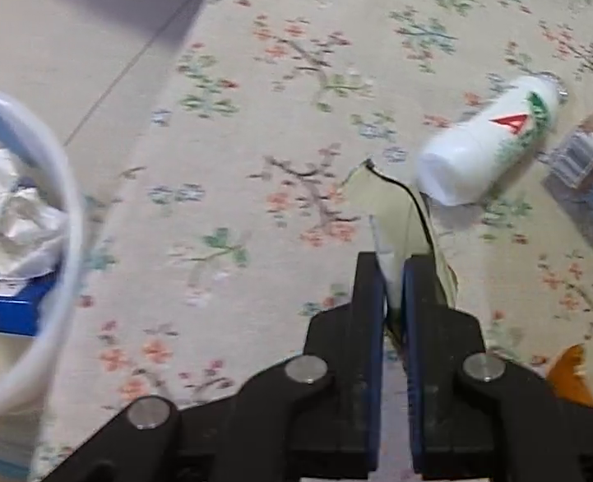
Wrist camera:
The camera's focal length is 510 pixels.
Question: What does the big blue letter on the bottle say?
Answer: The letter is red, not blue; it looks like an A.

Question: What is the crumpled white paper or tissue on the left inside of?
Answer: A round white-rimmed container

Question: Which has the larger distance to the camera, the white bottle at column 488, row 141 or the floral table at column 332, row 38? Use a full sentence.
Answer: Of the white bottle at column 488, row 141 and the floral table at column 332, row 38, the more remote from the camera is the floral table.

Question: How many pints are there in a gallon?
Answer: Eight pints

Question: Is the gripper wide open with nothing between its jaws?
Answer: No, it is holding something thin.

